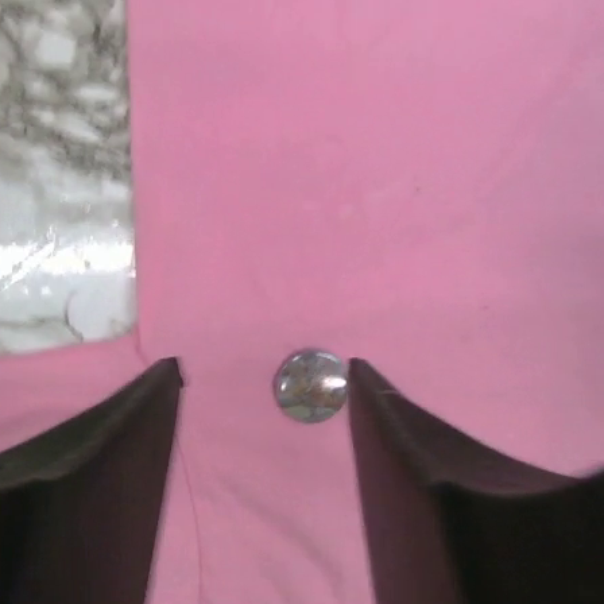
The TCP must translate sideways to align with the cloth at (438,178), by 10.4 cm to the right.
